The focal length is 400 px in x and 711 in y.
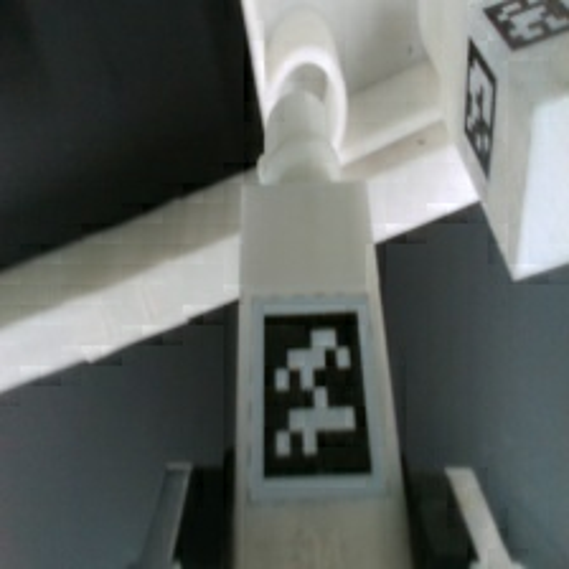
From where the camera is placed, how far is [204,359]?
0.242m

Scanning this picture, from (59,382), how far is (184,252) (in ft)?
0.377

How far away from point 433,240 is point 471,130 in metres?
0.088

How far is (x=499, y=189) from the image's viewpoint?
0.396 feet

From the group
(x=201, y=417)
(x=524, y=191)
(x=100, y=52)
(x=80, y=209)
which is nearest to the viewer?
(x=524, y=191)

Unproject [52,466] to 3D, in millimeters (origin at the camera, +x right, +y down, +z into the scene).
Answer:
(-156, 69, 266)

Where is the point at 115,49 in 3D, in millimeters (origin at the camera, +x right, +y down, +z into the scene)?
(-75, -56, 174)

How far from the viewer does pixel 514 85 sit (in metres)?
0.108

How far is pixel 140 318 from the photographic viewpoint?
0.188 m

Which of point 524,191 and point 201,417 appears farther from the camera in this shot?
point 201,417

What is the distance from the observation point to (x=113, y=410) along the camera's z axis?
0.252 meters

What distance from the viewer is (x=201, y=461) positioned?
0.904ft

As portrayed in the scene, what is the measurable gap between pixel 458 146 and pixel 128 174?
148mm

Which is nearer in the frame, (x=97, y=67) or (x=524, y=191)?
(x=524, y=191)

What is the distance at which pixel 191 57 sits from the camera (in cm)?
17.8

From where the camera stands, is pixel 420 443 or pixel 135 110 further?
pixel 420 443

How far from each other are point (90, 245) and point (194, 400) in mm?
84

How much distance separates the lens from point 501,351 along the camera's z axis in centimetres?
25.9

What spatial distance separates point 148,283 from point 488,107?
0.141 metres

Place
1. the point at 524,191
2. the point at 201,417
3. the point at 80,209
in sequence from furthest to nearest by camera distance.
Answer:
the point at 201,417 > the point at 80,209 > the point at 524,191

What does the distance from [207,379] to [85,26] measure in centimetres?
12.8

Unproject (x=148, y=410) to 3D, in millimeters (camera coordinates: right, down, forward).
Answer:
(-88, 46, 254)

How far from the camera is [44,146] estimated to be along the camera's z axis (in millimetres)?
187
